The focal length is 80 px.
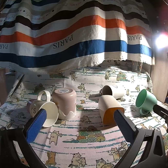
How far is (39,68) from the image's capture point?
0.34 meters

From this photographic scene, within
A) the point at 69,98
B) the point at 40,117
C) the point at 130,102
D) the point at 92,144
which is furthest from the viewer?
the point at 130,102

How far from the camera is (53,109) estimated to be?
0.23m

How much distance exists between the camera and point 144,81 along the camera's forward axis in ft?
1.58

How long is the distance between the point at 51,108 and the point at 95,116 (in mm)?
156

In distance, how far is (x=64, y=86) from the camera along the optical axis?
0.42m

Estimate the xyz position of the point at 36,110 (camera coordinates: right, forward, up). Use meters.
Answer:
(-0.128, 0.178, -0.070)

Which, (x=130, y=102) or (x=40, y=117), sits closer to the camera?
(x=40, y=117)

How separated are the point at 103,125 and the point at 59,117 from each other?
0.15 m

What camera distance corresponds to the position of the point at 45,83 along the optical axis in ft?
1.34

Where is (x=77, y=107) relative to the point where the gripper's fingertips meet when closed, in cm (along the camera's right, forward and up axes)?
(-2.0, 19.7, -6.0)

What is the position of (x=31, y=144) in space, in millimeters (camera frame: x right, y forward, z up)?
(-129, 121, -151)

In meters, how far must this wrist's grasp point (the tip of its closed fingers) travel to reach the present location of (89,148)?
0.12

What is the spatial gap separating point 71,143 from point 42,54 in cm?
40.3

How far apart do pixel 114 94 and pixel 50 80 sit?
0.34 m

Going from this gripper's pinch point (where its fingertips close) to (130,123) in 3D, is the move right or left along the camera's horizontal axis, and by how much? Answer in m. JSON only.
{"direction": "right", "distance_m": 0.058}

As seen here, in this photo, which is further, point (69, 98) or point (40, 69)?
point (40, 69)

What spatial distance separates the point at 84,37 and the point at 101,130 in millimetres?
352

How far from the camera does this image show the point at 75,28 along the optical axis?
31.2 cm

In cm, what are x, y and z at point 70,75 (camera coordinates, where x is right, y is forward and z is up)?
(-7.6, 42.9, 4.9)

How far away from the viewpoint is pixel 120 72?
45.2 cm

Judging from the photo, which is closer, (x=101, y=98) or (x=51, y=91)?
(x=101, y=98)

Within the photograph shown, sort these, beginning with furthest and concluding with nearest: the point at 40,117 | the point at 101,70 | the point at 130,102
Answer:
the point at 101,70
the point at 130,102
the point at 40,117

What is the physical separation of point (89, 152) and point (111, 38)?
48.2 cm

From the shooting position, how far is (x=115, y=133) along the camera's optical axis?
185 mm

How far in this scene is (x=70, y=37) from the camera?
1.072ft

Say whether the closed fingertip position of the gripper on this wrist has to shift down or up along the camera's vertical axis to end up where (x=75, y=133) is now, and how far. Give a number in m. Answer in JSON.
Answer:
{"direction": "down", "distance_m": 0.097}
